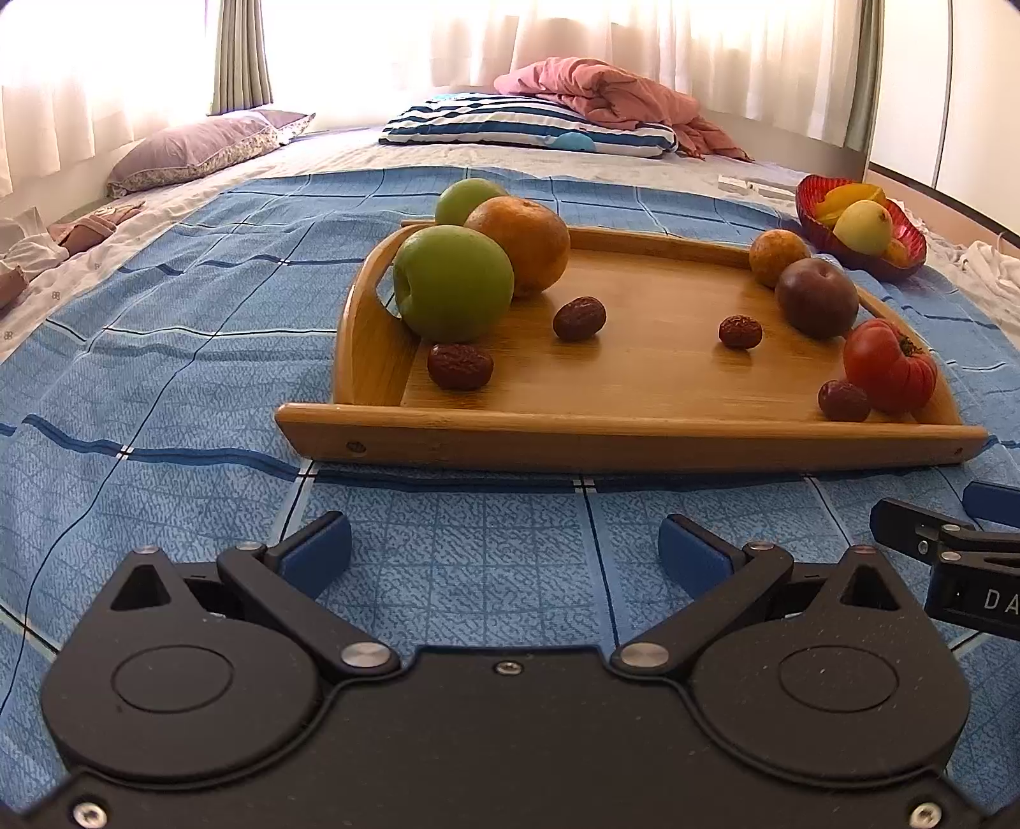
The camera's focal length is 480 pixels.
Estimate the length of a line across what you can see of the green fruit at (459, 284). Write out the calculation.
Actual span: about 5.8 cm
Endpoints: (393, 284), (513, 284)
Span in the image = 513 - 393 = 120 px
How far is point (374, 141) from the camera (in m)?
1.034
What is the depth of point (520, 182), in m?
0.547
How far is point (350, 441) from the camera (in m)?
0.168
